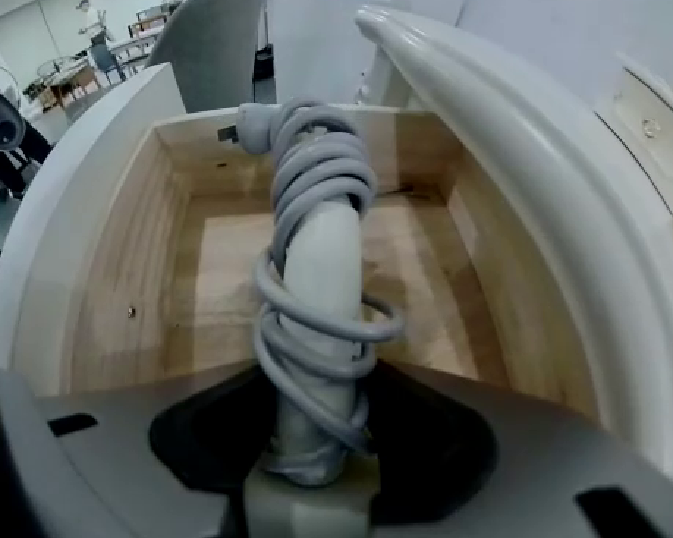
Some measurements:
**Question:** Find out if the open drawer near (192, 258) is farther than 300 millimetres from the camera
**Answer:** no

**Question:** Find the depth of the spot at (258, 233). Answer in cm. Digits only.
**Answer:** 16.6

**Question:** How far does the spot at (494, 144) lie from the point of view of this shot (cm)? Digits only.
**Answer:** 6.9

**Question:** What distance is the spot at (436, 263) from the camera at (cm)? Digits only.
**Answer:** 17.8

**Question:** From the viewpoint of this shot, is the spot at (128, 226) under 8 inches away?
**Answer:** yes

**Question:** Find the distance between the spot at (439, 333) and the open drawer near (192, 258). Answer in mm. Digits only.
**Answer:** 194

